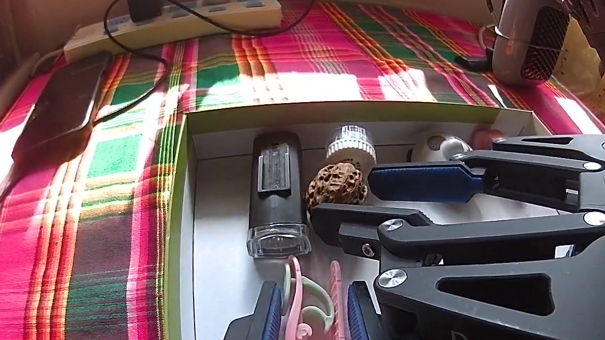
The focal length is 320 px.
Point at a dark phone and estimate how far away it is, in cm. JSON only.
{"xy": [64, 102], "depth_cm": 19.7}
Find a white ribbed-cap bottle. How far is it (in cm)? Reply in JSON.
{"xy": [351, 146], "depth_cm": 15.7}
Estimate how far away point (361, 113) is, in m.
0.17
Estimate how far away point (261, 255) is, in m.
0.14
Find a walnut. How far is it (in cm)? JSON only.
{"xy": [334, 182], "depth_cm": 14.2}
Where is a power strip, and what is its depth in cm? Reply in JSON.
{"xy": [178, 24], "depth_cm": 27.8}
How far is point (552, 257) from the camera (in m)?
0.06
